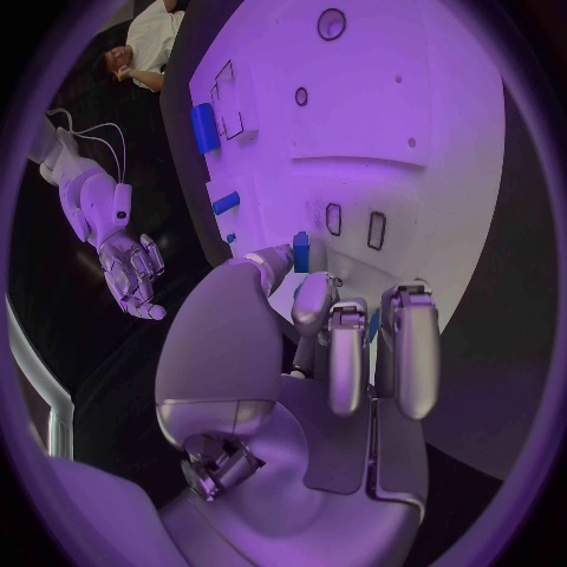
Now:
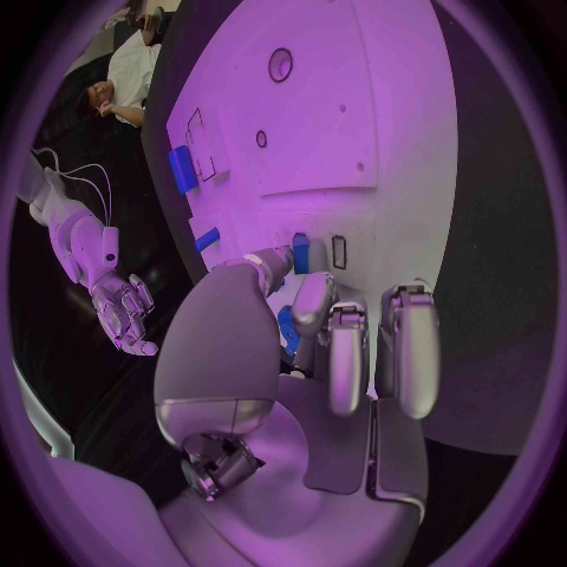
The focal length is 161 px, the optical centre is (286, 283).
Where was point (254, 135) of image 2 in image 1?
[293, 91]
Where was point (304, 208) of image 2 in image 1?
[341, 177]
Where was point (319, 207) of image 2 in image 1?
[359, 178]
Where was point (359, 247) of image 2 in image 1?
[399, 228]
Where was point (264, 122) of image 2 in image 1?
[306, 79]
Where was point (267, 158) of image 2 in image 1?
[306, 119]
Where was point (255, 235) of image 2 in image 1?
[281, 203]
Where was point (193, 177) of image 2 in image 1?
[214, 138]
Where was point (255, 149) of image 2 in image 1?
[293, 107]
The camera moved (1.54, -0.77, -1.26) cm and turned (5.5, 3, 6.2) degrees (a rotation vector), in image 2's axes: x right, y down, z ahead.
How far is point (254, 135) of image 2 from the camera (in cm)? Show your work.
Same point in image 1: (293, 91)
Lens distortion: too large to triangulate
Depth ≈ 11.6 cm
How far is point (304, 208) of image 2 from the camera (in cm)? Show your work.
Same point in image 1: (341, 177)
Lens distortion: too large to triangulate
Depth ≈ 13.2 cm
